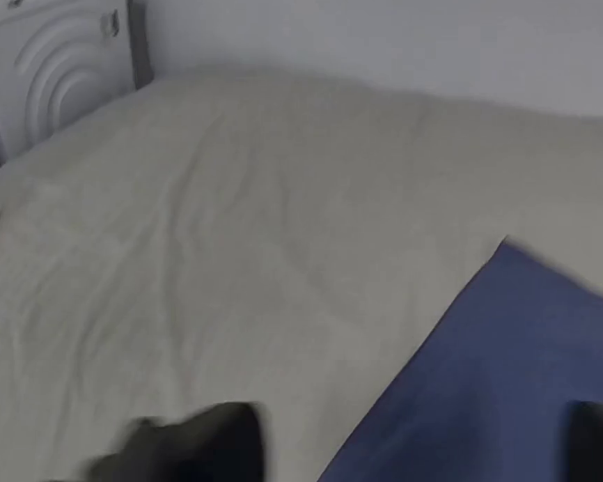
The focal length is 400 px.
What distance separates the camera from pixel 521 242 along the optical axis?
0.44 metres

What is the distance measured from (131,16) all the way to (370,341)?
145.7 cm

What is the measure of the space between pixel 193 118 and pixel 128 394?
2.128 ft

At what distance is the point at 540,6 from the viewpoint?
2.530 feet

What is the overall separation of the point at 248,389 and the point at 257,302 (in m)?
0.10

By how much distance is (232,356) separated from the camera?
364mm

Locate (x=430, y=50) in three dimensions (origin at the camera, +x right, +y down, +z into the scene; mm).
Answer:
(332, -531, 964)

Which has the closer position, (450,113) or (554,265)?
(554,265)

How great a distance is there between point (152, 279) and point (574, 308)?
1.561ft

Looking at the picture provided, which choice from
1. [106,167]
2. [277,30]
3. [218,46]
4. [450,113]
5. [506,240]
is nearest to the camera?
[506,240]

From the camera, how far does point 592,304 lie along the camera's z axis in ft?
1.14

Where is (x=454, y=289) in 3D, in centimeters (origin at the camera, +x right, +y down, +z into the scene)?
(16.1, 5.3, 39.7)

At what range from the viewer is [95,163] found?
70.5 cm

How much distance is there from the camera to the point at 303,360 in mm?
354

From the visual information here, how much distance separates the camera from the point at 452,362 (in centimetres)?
32.9

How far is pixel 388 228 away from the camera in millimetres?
487

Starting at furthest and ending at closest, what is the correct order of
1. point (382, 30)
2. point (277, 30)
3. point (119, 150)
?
point (277, 30), point (382, 30), point (119, 150)

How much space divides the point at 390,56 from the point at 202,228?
79.9 cm

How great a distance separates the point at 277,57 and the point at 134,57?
51.4 cm

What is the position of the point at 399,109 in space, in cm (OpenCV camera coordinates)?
(21.1, -29.9, 83.8)

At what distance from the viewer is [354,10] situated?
982mm

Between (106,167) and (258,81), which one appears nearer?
(106,167)

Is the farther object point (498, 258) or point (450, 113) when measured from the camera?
point (450, 113)
